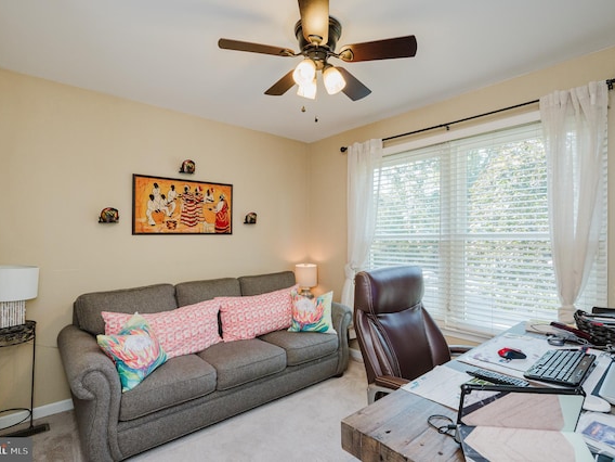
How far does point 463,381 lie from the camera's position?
1.19 meters

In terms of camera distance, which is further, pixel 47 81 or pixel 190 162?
pixel 190 162

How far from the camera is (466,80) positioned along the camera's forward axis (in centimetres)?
262

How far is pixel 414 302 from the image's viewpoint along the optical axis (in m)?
2.00

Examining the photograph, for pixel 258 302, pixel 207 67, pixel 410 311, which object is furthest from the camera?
pixel 258 302

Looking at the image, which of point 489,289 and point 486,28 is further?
point 489,289

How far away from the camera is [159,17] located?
1.85 metres

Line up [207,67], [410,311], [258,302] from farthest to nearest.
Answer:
[258,302]
[207,67]
[410,311]

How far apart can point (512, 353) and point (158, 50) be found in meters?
2.64

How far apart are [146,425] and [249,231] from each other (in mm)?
2108

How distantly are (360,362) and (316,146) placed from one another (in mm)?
2615

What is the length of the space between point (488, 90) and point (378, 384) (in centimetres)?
250

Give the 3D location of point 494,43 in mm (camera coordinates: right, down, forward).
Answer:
(1198, -1199, 2122)

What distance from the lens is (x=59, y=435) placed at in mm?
2238

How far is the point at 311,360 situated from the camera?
9.40 feet

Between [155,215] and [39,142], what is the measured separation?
996 millimetres

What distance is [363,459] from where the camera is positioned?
85 cm

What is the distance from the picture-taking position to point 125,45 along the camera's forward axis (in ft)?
6.89

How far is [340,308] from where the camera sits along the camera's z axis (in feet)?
10.6

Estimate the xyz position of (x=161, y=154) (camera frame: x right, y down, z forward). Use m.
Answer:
(-1.38, -0.72, 3.10)

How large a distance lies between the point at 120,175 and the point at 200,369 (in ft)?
5.94

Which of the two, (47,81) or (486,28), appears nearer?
(486,28)

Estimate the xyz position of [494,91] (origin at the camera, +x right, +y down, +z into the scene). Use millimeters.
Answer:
(1508, -1124, 2670)
